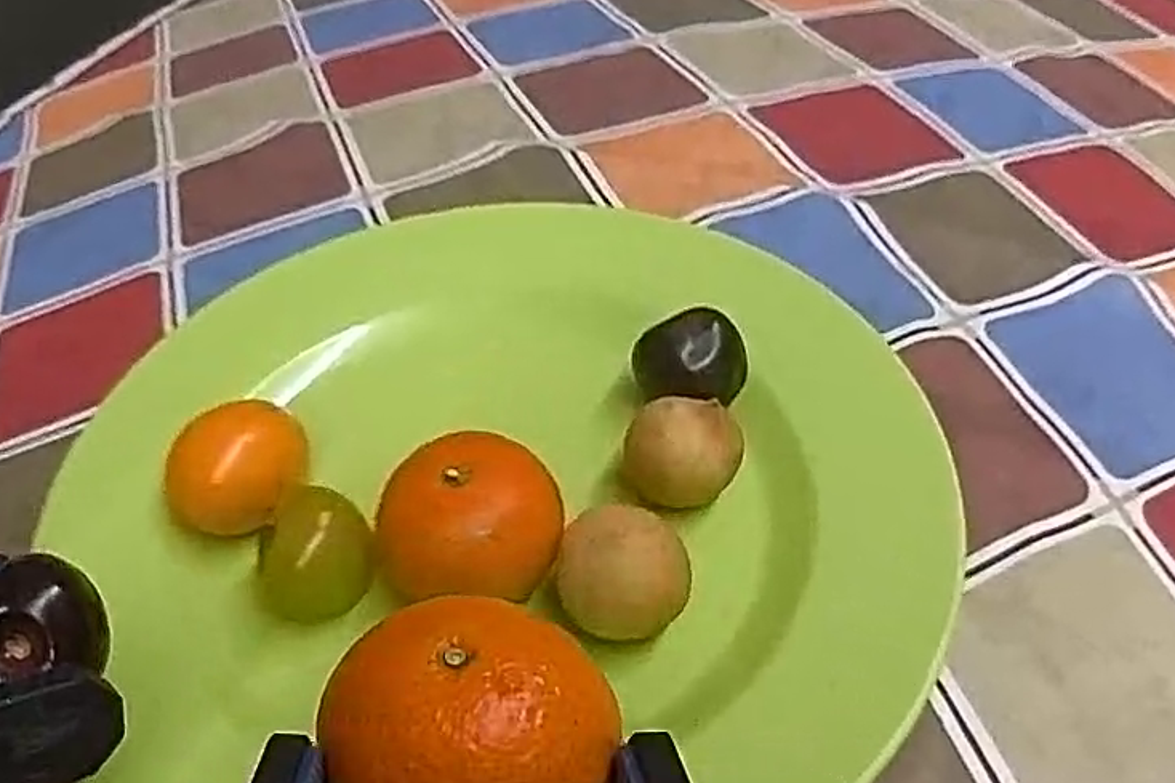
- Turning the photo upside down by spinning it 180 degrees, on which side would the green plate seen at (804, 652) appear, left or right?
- Left.
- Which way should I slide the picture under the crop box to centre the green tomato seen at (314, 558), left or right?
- Right.
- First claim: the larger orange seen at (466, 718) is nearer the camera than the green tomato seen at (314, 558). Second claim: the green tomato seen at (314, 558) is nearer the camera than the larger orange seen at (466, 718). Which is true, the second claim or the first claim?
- The first claim.
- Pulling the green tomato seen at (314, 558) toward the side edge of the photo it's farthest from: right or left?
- Right.
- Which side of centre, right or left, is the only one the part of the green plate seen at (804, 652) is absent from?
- Left.
